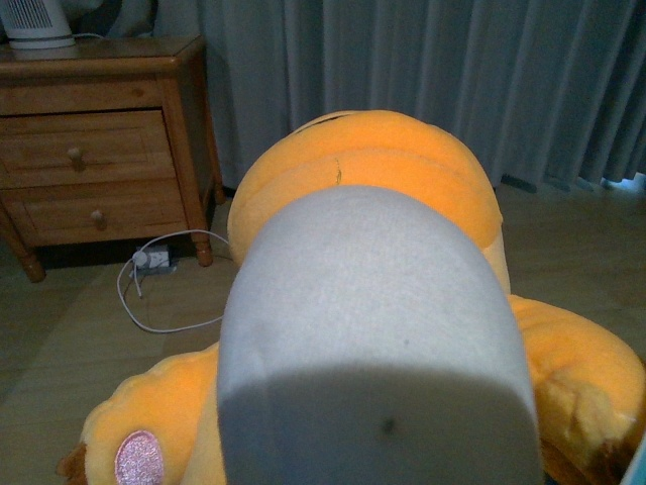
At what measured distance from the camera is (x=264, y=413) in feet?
0.242

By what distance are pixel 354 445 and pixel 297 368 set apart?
0.016 metres

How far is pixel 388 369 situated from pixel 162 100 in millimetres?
878

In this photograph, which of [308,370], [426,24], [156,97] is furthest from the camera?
[426,24]

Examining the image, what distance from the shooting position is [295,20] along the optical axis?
3.463ft

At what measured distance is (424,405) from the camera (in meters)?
0.068

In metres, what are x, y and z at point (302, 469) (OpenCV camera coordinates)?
(-0.004, 0.039, 0.070)

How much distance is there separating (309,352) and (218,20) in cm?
121.9

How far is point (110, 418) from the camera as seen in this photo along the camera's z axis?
0.347ft

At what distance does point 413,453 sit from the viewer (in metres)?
0.067

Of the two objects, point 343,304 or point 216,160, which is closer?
point 343,304

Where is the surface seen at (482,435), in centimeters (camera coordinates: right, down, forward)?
(2.8, 3.3, 6.9)

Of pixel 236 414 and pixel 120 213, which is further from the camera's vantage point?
pixel 120 213

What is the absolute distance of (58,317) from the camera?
874mm

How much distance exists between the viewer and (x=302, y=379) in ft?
0.233

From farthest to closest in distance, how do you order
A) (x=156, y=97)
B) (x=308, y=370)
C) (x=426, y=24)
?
(x=426, y=24) → (x=156, y=97) → (x=308, y=370)

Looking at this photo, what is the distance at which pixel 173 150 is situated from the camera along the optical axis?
85.7 centimetres

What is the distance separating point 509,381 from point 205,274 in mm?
958

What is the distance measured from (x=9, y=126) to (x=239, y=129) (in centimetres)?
59.2

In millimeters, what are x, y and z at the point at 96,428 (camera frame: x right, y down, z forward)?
(-60, 48, 105)

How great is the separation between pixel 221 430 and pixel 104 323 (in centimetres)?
91.1

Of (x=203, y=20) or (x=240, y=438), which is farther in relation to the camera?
(x=203, y=20)

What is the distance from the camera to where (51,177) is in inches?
33.33
